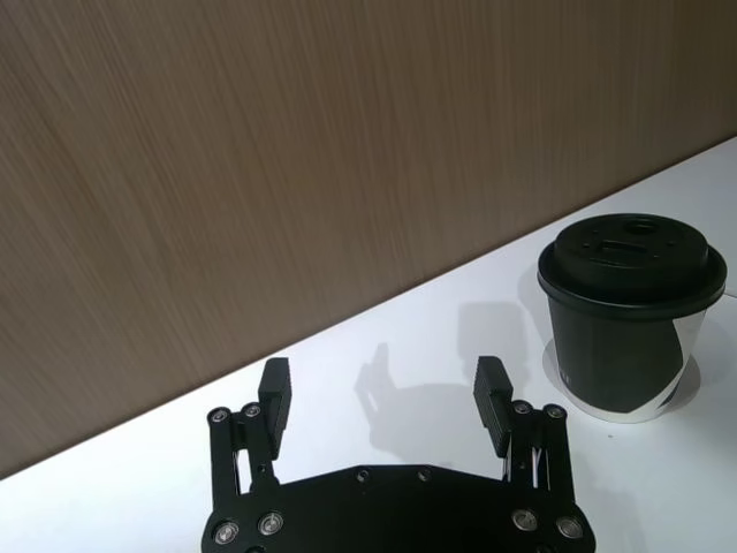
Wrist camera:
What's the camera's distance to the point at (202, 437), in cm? 33.5 centimetres
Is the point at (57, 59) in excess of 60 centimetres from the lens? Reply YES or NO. NO
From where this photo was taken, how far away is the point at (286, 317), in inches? 15.9 inches
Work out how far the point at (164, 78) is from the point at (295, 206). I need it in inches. 5.0 inches
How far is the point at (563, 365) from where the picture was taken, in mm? 279 millimetres
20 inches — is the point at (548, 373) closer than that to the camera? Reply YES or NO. YES
